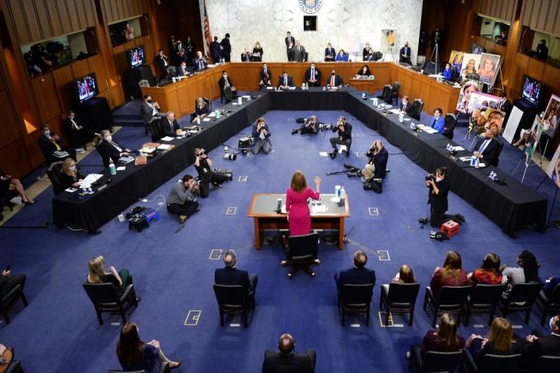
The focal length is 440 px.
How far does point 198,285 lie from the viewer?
7586 millimetres

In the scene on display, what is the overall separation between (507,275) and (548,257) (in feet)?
7.28

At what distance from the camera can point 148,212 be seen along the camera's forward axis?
962cm

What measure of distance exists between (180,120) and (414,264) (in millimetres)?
10522

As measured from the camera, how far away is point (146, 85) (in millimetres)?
16917

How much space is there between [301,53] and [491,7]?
7.63m

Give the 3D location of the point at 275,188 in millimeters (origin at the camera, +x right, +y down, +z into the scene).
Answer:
(-101, 57, 10900)

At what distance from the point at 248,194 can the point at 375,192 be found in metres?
3.10

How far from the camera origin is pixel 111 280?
6.54m

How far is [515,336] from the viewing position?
5.64 metres

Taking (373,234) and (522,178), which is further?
(522,178)

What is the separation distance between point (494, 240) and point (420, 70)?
33.2 ft

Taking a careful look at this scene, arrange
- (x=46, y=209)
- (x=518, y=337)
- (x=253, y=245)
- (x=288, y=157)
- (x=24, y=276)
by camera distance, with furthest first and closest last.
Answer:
(x=288, y=157) > (x=46, y=209) > (x=253, y=245) > (x=24, y=276) > (x=518, y=337)

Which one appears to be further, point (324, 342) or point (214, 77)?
point (214, 77)

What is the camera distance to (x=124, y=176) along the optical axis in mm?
9920

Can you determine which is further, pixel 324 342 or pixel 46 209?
pixel 46 209

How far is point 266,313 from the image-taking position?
6.83 meters

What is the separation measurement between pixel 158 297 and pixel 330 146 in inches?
302

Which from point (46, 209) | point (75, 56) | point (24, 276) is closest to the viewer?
point (24, 276)

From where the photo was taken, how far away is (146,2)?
18615 millimetres

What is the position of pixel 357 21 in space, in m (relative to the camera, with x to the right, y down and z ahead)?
(3.77, -7.89, 20.92)

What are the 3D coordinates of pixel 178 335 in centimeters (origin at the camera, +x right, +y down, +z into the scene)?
(-149, 222, 652)

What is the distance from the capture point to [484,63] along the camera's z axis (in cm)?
1545
